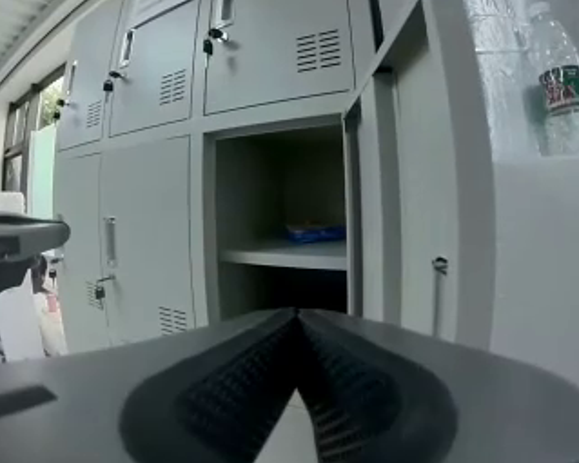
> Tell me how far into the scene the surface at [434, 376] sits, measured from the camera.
6.4 cm.
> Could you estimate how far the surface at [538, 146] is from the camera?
28.6 cm.
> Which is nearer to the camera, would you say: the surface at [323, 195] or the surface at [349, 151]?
The surface at [349, 151].
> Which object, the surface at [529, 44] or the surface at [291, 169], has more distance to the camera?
The surface at [291, 169].
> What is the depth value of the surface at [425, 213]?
16.9 cm.
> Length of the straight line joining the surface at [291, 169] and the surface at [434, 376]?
73.1 cm.
